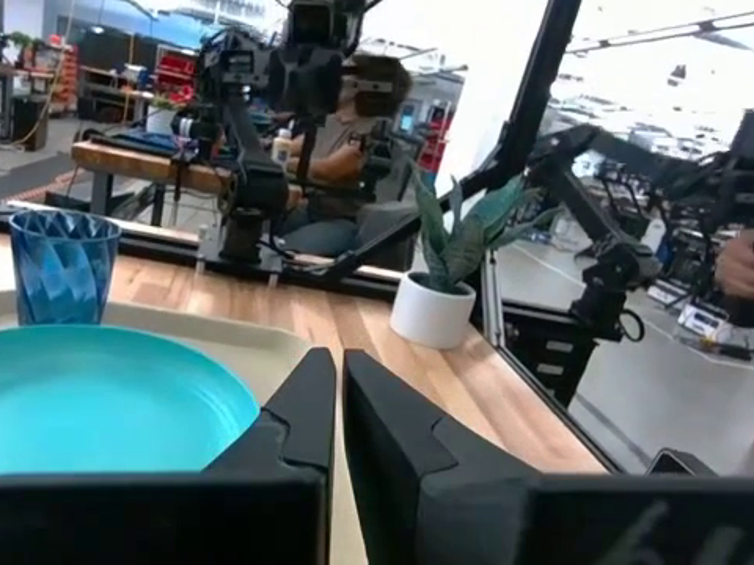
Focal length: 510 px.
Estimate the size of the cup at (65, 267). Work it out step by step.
Physical span ≈ 10.1 cm
Opposite edges: (65, 211), (65, 322)
Apparent span = 322 − 211 = 111 px
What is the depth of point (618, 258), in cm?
78.6
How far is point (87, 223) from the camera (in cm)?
46.4
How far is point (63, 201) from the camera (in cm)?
228.9
